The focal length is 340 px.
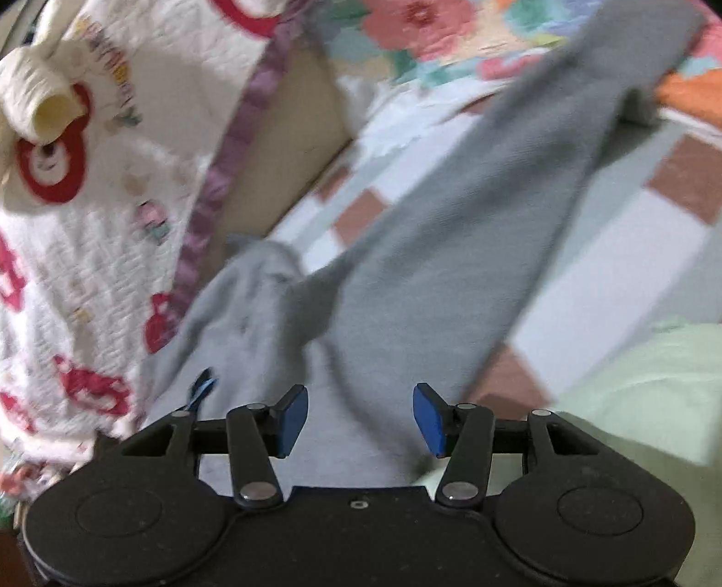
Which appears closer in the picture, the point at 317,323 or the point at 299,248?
the point at 317,323

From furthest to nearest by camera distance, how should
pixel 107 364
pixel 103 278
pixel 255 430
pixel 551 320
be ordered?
pixel 107 364, pixel 103 278, pixel 551 320, pixel 255 430

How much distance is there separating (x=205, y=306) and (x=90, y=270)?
10.76 inches

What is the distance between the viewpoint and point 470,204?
0.241 m

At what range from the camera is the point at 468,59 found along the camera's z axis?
13.35 inches

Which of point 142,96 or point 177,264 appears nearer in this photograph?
point 142,96

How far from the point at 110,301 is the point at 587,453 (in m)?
0.736

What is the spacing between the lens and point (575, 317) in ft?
0.488

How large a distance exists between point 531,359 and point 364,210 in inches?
9.59

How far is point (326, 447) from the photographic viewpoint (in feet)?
0.706

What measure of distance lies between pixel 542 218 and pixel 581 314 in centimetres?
7.4

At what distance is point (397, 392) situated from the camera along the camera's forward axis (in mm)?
207

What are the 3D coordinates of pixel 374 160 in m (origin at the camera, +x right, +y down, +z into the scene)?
(0.017, -0.164, 0.399)

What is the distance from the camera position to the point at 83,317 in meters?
0.543

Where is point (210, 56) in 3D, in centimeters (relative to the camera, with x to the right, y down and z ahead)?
(-21.3, -34.4, 36.7)

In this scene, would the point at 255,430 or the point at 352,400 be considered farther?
the point at 352,400

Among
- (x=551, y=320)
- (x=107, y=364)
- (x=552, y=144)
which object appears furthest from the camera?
(x=107, y=364)

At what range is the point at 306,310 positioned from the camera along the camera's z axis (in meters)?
0.302

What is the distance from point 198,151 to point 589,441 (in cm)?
55.2

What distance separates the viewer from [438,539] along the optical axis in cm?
4.3

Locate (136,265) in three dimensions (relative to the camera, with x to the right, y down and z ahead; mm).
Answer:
(-410, -58, 526)

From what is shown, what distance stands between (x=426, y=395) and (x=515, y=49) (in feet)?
1.208

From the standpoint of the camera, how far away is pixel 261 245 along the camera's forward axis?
49.8cm
